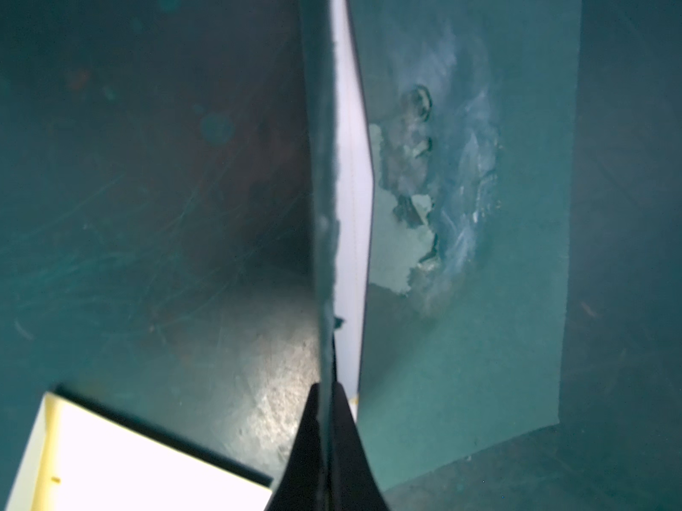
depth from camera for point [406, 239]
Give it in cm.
12.2 centimeters.
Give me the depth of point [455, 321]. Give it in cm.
13.3 centimeters.
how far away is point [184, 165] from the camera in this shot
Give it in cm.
11.3 centimeters.
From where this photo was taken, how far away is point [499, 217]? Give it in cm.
12.6 centimeters.
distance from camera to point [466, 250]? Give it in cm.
12.7 centimeters.
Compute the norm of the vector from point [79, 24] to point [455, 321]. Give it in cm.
19.3 centimeters.
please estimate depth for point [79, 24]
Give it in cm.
10.0 centimeters.
